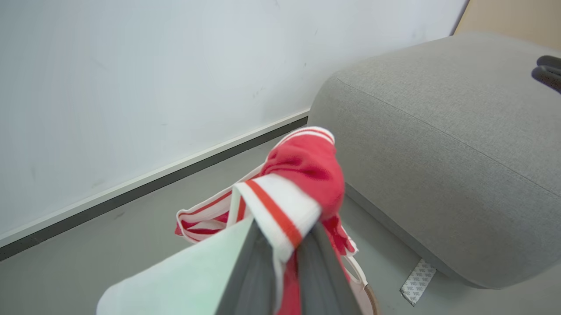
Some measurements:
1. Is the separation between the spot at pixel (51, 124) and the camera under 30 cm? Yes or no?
no
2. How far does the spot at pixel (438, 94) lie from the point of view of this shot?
40.2 cm
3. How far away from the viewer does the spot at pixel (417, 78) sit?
43.9 cm
